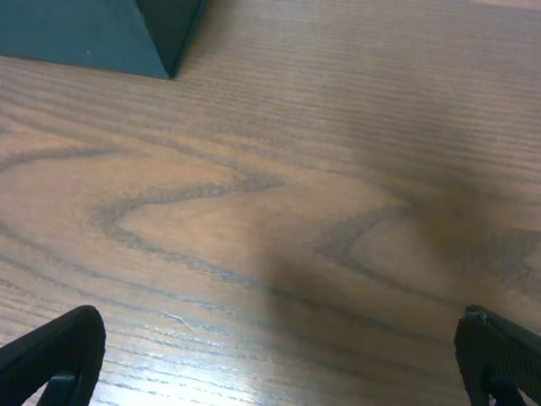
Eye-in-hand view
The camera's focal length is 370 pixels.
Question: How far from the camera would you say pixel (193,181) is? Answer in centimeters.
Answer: 22.8 cm

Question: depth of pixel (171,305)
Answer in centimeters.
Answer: 20.1 cm

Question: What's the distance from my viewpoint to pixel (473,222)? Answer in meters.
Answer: 0.208 m

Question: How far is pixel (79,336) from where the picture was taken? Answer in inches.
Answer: 3.4 in

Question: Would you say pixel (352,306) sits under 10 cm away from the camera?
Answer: no

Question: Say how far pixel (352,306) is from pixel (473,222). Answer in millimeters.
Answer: 87 mm

